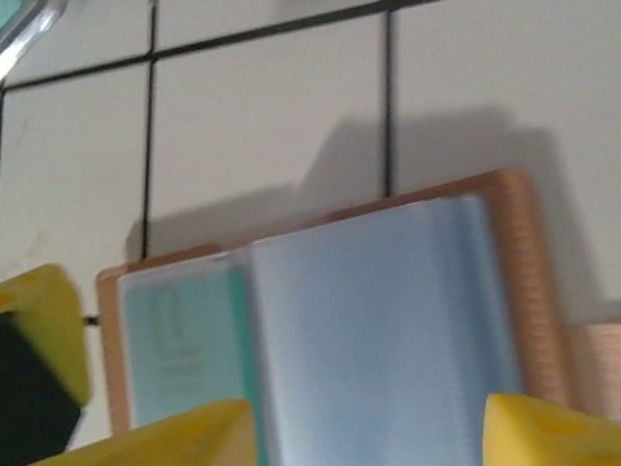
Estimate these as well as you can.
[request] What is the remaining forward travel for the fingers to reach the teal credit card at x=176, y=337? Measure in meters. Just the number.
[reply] 0.091
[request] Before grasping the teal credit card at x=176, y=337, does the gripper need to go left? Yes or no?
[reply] Yes.
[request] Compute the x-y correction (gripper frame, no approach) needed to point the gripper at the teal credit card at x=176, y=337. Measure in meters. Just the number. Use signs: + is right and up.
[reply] -0.060, -0.056
